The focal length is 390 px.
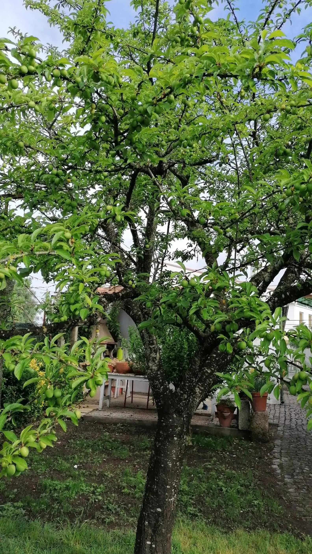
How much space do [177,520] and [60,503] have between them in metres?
1.34

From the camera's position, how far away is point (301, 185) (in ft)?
6.66

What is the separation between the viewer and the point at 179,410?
3.29 metres

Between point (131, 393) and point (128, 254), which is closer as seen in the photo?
point (128, 254)

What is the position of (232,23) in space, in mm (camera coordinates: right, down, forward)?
(887, -2950, 4508)

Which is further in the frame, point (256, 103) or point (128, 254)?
point (128, 254)

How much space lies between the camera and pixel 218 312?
238 centimetres

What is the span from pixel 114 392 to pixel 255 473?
22.9 feet

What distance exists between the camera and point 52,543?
11.6ft

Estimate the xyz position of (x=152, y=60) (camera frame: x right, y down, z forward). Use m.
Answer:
(-0.03, -1.85, 3.31)

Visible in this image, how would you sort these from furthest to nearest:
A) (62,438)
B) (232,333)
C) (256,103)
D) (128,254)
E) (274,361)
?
1. (62,438)
2. (128,254)
3. (256,103)
4. (232,333)
5. (274,361)

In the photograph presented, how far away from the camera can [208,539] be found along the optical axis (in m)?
3.70

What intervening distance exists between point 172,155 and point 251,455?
5135 mm

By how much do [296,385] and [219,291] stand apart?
0.94 m

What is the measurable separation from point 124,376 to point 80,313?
284 inches

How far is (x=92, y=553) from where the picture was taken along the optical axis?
131 inches

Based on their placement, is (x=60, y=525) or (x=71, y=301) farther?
(x=60, y=525)

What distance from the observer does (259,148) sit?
3.31 meters

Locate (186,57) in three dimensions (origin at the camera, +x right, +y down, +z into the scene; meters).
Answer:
(0.16, -1.12, 1.98)

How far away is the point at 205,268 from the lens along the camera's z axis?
280 cm

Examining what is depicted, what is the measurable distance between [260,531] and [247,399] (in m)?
4.00

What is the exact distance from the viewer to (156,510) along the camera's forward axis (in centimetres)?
310

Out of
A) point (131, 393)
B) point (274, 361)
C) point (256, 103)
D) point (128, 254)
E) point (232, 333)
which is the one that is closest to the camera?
point (274, 361)
